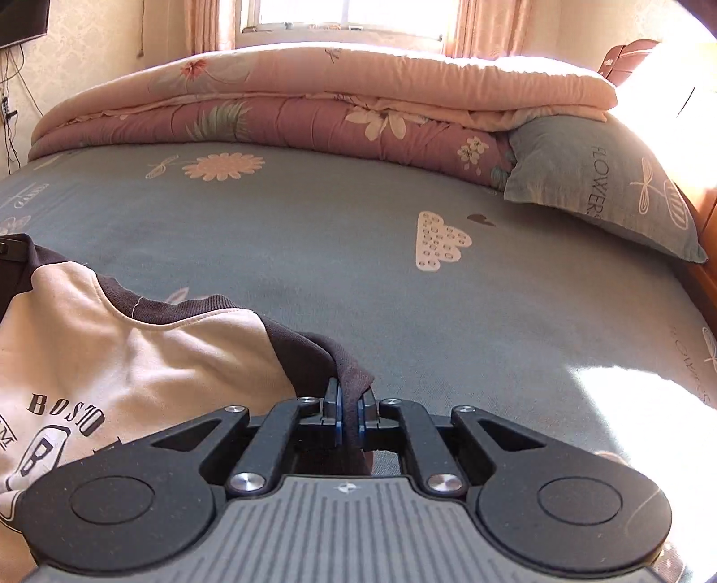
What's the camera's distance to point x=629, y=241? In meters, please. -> About 0.456 meters.
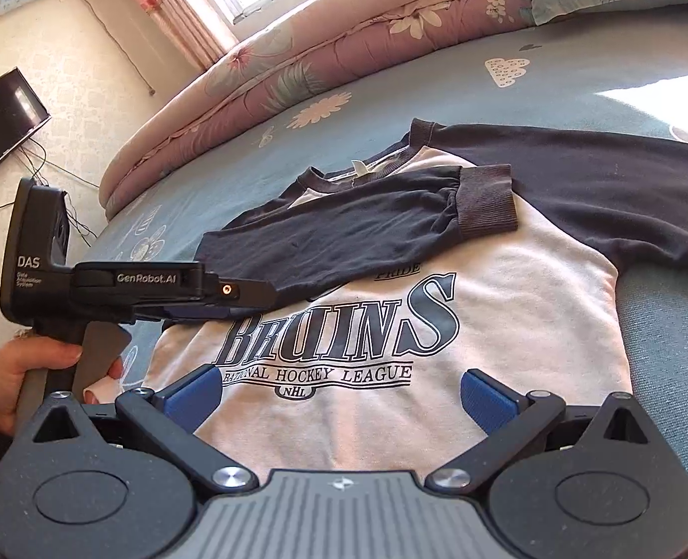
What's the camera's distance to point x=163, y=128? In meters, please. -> About 1.029 meters.
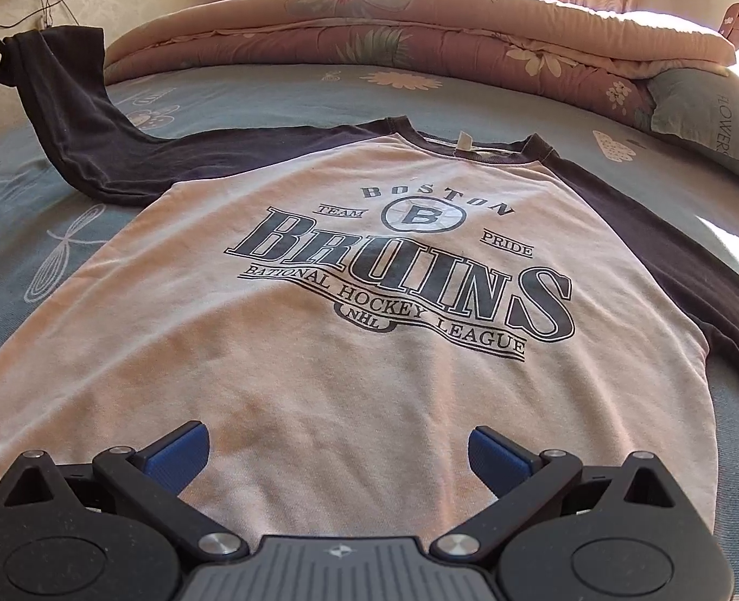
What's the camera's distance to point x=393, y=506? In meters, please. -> About 0.143 meters.
